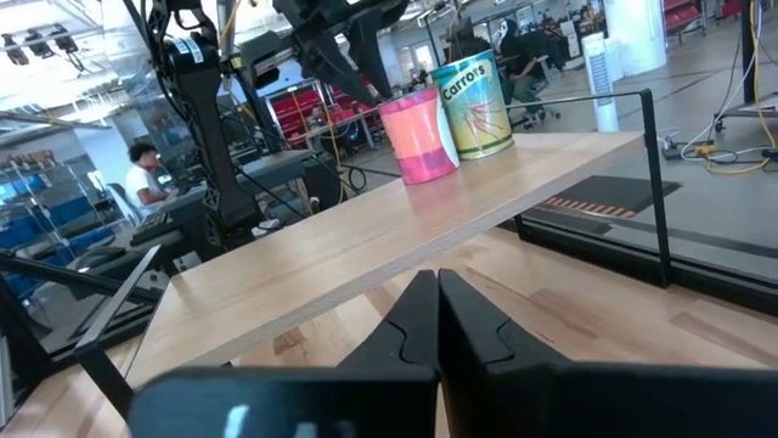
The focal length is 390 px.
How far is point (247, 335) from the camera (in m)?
0.237
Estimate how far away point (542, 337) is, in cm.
34.9
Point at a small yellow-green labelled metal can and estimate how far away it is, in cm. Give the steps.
Location: (466, 79)
Endpoints: (448, 116), (502, 98)
Apparent size = sqrt((502 - 448)^2 + (116 - 98)^2) = 57 px
Actual size ≈ 6.2 cm
Distance from the camera = focal length * actual size / apparent size = 390 * 6.2 / 57 = 42.4 cm
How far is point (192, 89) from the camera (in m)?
0.583
